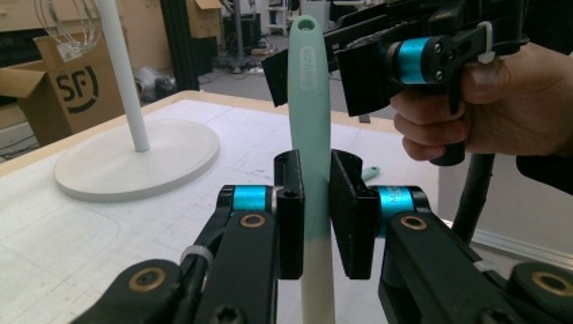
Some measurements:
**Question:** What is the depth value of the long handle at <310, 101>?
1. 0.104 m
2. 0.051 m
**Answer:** 1

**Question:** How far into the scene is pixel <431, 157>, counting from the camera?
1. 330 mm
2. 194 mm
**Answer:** 2

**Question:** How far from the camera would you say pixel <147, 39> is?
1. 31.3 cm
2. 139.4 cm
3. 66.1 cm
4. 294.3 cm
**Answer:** 4

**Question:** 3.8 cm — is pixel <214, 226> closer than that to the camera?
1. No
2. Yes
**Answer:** 1

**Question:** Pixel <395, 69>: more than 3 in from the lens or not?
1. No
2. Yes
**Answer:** 2

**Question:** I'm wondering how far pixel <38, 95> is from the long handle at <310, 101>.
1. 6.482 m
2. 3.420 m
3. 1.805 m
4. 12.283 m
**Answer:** 3

